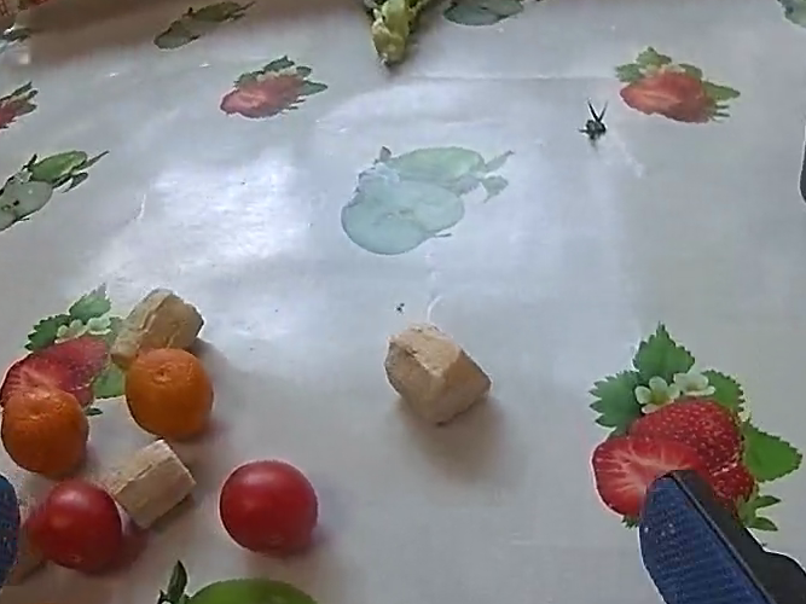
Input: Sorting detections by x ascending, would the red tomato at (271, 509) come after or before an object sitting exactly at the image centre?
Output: before
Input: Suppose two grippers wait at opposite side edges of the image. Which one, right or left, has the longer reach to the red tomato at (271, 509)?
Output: right
